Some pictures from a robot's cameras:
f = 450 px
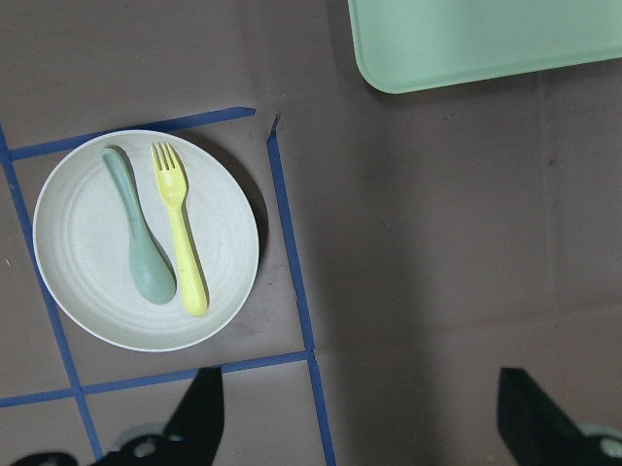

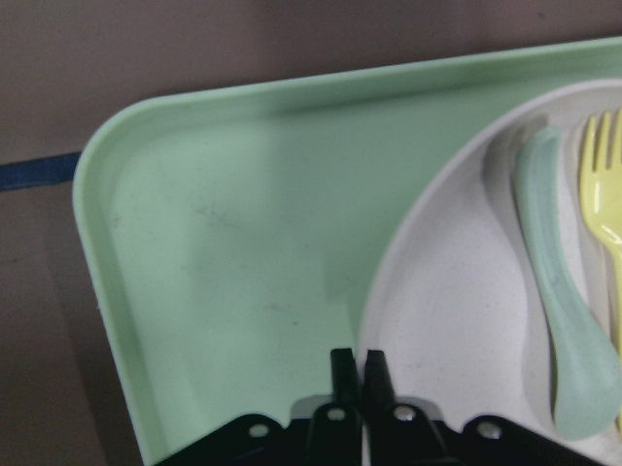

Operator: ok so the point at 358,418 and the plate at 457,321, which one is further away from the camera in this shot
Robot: plate at 457,321
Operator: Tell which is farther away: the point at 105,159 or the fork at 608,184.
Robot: fork at 608,184
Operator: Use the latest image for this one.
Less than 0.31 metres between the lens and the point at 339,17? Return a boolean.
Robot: true
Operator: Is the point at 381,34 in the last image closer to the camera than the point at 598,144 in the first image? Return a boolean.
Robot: true
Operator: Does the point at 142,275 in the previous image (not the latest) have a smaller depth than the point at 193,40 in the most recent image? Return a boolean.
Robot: false
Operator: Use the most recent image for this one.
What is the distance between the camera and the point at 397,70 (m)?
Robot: 0.182
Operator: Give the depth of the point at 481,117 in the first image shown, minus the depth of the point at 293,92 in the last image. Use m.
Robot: 0.229
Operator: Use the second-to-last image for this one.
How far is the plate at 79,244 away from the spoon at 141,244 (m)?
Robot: 0.062
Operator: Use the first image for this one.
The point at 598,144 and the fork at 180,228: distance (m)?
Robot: 0.390
